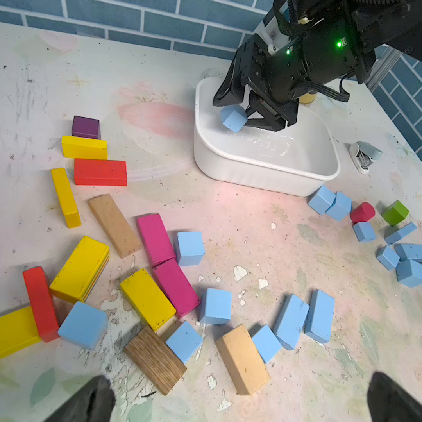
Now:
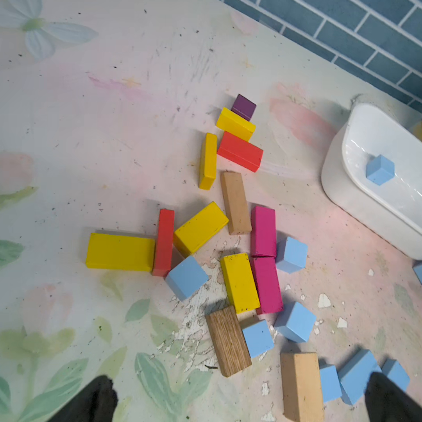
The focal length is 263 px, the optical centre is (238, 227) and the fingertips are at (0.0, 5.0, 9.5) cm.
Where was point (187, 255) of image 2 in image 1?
[74, 302]
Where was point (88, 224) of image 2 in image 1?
out of view
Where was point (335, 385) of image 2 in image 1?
[273, 341]
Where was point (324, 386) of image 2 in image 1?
[260, 349]
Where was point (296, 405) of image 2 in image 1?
[241, 380]
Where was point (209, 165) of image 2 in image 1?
[66, 201]
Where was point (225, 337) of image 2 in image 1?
[150, 358]
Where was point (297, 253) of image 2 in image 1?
[193, 244]
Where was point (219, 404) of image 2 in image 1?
out of view
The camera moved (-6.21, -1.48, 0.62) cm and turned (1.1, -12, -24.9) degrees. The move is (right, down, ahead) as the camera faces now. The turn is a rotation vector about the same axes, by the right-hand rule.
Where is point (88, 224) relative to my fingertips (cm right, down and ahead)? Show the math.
Same point in image 1: out of view, so can't triangulate
Estimated depth ≈ 26.4 cm
Right of the camera = (x − centre x) × depth / focal length = (88 − 238) × 26.4 / 263 = -15.1 cm
Down from the camera = (y − centre y) × depth / focal length = (224 − 227) × 26.4 / 263 = -0.3 cm
Offset = (right, down, depth) − fingertips = (-15.1, -0.3, 26.4) − (0.0, 5.0, 9.5) = (-15.1, -5.3, 16.9) cm
Between the fingers? no
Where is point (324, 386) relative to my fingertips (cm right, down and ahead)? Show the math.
Same point in image 1: (260, 349)
Lens distortion: small, but non-square pixels can throw off triangulation
Estimated depth ≈ 28.3 cm
Right of the camera ≈ 9.3 cm
Down from the camera ≈ 16.0 cm
Offset = (right, down, depth) − fingertips = (9.3, 16.0, 28.3) − (0.0, 5.0, 9.5) = (9.3, 11.0, 18.8) cm
Between the fingers? no
